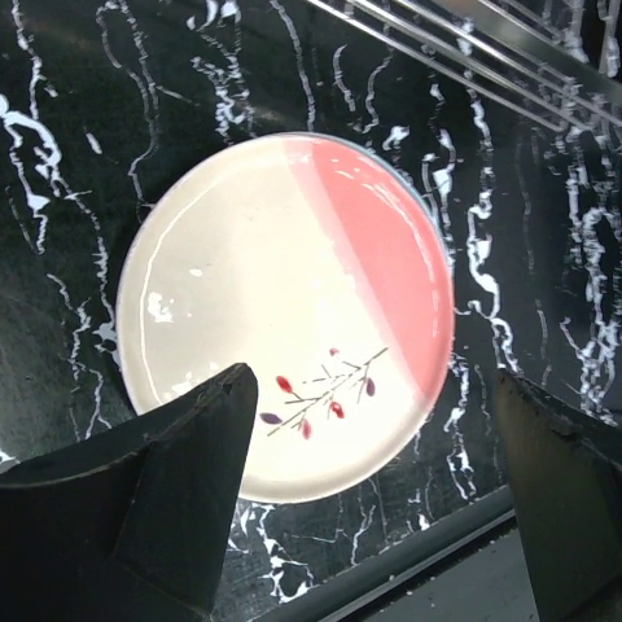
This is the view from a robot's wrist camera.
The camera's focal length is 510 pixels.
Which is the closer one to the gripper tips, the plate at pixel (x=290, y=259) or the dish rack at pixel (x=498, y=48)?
The plate.

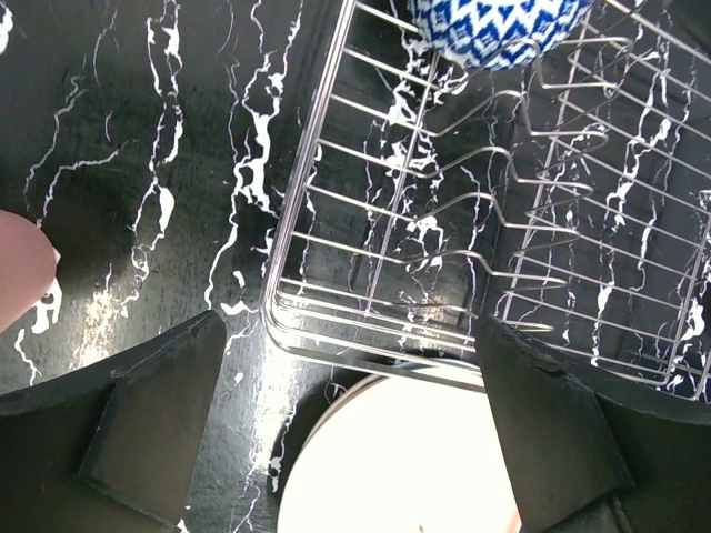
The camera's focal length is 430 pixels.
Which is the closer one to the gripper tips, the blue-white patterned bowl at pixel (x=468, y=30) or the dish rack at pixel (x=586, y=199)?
The blue-white patterned bowl.

